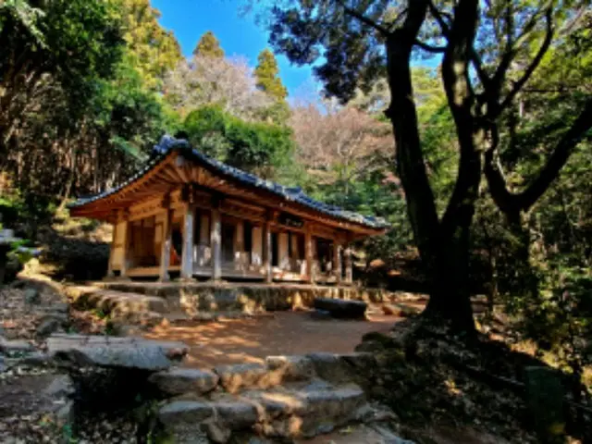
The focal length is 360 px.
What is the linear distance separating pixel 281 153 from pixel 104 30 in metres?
10.6

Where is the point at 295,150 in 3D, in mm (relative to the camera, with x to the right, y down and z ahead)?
(-32, -4892, 24359)

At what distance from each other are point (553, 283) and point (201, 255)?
781 centimetres

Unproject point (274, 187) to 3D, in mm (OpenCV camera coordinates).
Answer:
(-594, -948, 9750)

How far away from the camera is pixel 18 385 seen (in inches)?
113

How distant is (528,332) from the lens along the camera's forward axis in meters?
4.49

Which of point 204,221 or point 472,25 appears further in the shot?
point 204,221

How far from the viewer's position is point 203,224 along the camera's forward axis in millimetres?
10031

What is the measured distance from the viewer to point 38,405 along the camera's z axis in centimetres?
259

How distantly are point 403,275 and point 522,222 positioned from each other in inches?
513

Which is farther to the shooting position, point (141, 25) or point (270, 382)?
point (141, 25)

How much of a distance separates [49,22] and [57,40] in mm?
504

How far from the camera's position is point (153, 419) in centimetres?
282

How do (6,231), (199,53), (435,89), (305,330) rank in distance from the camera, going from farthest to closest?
(199,53) → (435,89) → (305,330) → (6,231)

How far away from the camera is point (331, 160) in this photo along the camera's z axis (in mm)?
24203

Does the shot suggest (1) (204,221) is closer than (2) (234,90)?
Yes

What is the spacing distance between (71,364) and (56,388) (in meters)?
0.68

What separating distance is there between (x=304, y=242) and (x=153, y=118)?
891 cm

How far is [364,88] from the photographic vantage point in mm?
9664

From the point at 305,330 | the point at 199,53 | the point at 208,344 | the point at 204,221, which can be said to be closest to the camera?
the point at 208,344

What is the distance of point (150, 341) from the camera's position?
3.86 metres

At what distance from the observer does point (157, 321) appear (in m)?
6.28

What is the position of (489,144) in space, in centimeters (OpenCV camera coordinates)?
(375, -149, 690)
